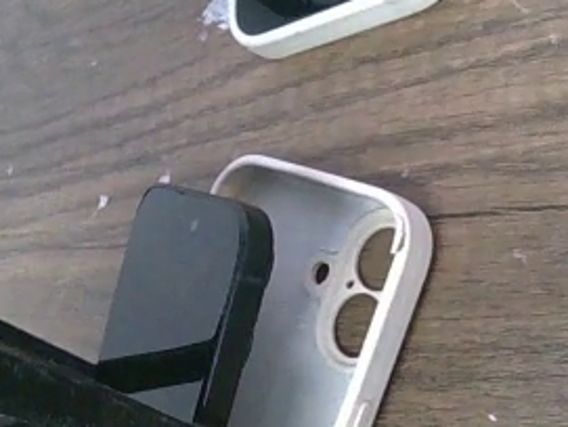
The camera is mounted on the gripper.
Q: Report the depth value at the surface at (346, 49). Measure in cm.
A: 23.4 cm
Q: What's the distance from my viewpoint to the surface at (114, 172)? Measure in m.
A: 0.296 m
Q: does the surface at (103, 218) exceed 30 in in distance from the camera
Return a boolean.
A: false
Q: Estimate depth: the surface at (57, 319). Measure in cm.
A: 29.8 cm
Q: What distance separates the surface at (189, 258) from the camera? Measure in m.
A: 0.209 m
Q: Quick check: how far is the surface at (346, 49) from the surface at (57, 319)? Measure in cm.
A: 14.3 cm
